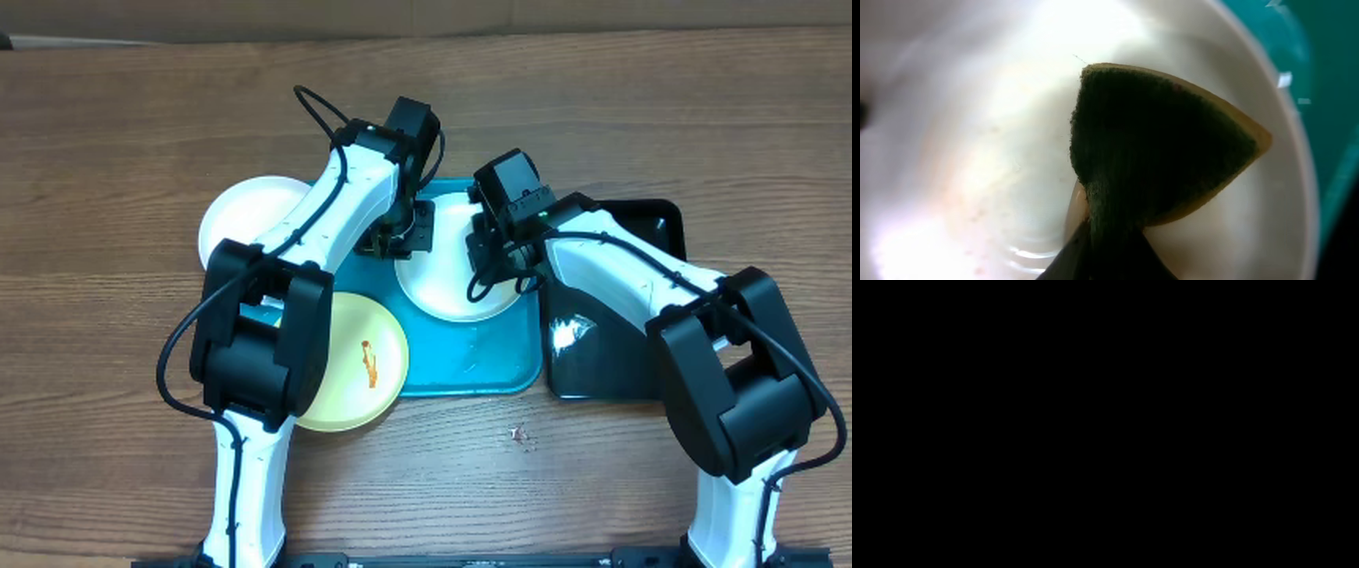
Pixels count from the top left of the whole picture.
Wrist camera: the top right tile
[INFO] lens-to-point at (916, 267) distance (millimetres): 112
[INFO] the point at (1068, 237) camera depth (millimetres): 104
[INFO] farther item, the point at (1180, 71) vs the point at (872, 162): point at (872, 162)
[INFO] 3D dist the point at (916, 267) to the point at (1240, 21) (millimetres): 167
